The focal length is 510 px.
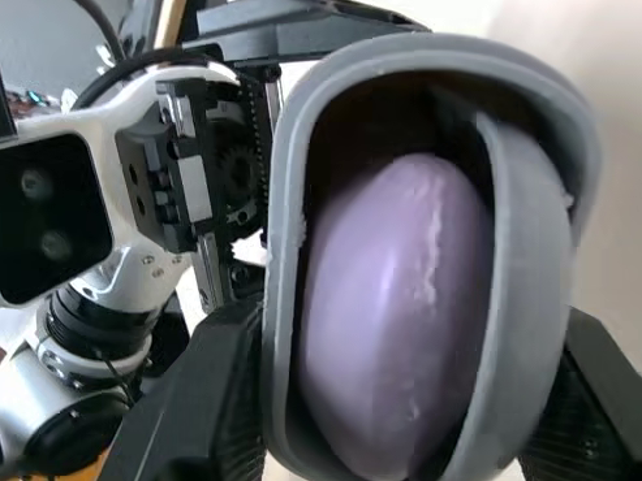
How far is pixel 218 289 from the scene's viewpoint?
152mm

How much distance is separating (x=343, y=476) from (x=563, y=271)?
1.61 inches

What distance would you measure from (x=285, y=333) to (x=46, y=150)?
0.342ft

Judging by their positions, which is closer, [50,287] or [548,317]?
[548,317]

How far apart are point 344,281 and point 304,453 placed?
0.087 feet

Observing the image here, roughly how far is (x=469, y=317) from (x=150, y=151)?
10.8cm

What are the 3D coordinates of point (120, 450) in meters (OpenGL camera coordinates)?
(-0.024, -0.025, -0.060)

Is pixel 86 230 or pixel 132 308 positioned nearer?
pixel 86 230

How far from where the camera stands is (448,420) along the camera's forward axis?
62 mm

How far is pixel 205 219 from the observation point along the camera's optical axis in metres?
0.14

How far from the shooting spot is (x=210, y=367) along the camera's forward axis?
6.5 cm

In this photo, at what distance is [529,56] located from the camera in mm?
62

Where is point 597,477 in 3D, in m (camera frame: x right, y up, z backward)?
(0.032, -0.028, -0.057)

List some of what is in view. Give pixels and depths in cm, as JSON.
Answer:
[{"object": "purple soap bar", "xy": [390, 308], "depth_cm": 5.5}]

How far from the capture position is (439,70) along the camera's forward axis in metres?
0.07

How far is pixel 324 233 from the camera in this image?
68 millimetres

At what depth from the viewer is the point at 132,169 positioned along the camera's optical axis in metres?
0.15

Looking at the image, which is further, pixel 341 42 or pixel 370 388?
pixel 341 42
